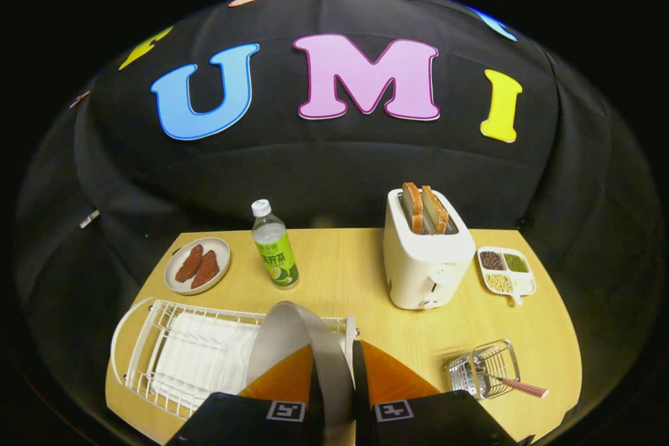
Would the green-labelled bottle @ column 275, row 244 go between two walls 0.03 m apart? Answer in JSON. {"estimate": false}
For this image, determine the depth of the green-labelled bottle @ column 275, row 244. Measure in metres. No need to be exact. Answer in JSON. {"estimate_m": 0.35}
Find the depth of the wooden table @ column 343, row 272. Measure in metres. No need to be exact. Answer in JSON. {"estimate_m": 0.48}
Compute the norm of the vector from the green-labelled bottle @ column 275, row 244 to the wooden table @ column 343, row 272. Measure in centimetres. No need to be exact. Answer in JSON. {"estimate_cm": 18}
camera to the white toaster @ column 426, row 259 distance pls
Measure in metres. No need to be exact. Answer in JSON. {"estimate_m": 0.29}
